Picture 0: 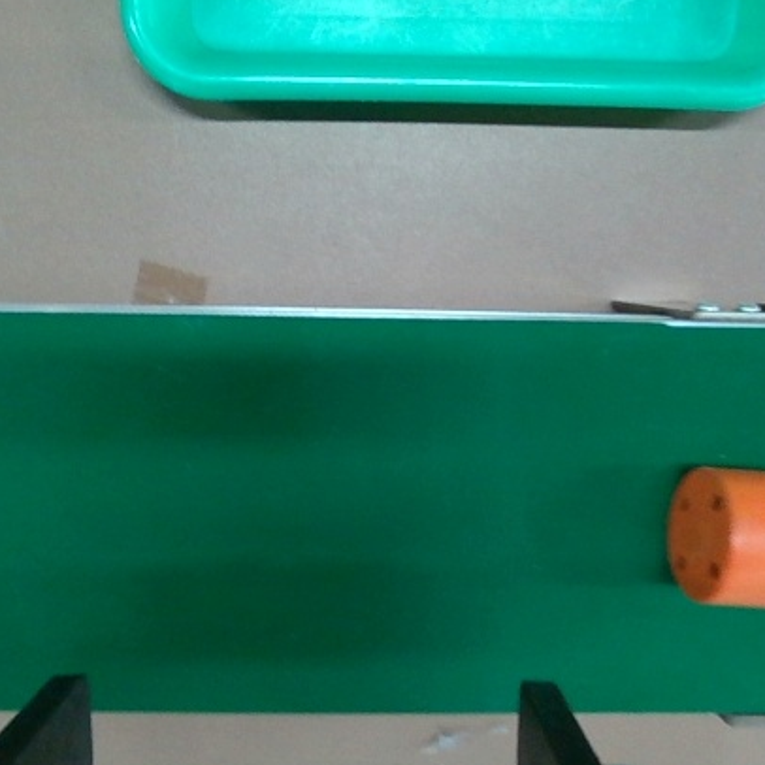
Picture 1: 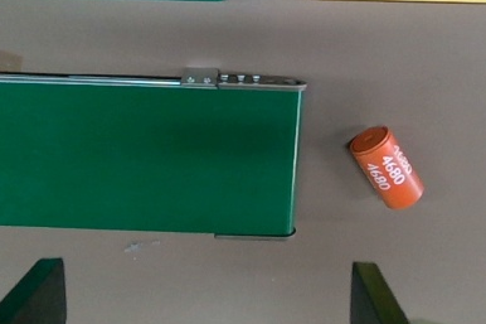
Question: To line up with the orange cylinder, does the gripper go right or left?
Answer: right

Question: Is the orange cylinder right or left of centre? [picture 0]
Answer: right

